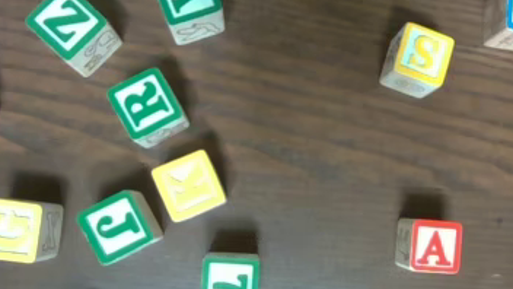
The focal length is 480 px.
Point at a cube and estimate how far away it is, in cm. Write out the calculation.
Pixel: (117, 222)
Edges: (89, 242), (148, 210)
Span in pixels = sqrt((148 - 89)^2 + (242 - 210)^2) = 67 px
Physical span: about 3.3 cm
Distance from the camera = focal length * physical span / span in pixels = 480 * 3.3 / 67 = 23.6 cm
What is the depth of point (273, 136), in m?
0.283
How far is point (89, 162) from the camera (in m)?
0.268
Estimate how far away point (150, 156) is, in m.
0.273
